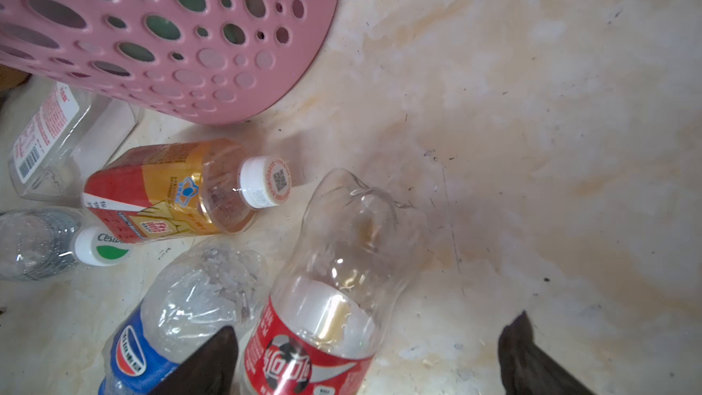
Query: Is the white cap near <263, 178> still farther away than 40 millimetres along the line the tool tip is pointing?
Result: Yes
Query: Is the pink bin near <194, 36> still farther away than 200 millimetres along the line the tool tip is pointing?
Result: No
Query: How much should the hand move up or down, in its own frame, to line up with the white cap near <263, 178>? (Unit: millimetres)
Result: up by 23
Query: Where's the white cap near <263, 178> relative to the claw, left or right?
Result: left
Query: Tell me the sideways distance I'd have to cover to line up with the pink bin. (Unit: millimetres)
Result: left by 87
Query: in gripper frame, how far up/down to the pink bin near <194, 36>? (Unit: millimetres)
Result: up by 93
